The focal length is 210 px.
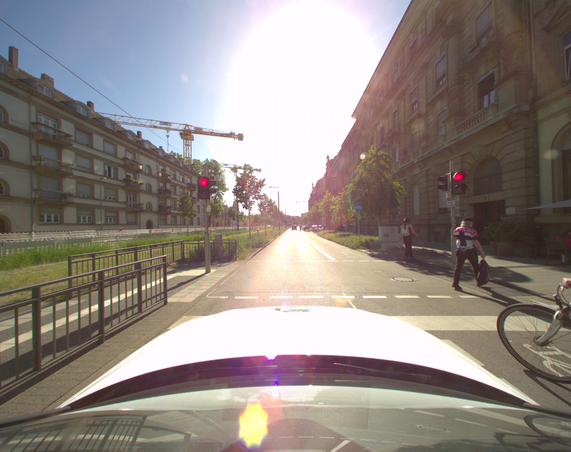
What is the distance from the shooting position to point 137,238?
63.1 ft

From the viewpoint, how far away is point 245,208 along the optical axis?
16847 millimetres

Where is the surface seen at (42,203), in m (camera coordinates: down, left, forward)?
(-2.05, 24.09, 20.80)

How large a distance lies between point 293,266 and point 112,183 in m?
33.6

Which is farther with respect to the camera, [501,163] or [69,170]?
[69,170]

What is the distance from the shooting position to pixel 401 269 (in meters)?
7.55

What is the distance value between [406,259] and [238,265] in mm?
7124

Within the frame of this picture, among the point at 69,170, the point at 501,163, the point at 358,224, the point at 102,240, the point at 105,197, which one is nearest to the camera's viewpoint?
the point at 501,163

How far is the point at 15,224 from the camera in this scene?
19.3m

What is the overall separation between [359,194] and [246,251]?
29.9 ft

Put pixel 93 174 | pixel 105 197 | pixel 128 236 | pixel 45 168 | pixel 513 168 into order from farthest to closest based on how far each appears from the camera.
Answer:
1. pixel 105 197
2. pixel 93 174
3. pixel 45 168
4. pixel 128 236
5. pixel 513 168

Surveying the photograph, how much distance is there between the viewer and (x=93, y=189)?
88.3 ft

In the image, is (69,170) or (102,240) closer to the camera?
(102,240)

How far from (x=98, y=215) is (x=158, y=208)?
12.1 metres

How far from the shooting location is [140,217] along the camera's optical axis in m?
35.0

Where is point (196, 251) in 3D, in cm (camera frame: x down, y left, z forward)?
(123, 436, 999)

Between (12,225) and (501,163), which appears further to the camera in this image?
(12,225)

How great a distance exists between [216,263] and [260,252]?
13.1ft

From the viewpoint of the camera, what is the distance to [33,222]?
20.6m

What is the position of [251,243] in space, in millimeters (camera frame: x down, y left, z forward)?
(1249, 2553, 14277)

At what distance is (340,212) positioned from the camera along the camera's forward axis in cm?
2678

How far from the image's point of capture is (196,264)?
8609mm

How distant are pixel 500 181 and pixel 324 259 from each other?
10169mm
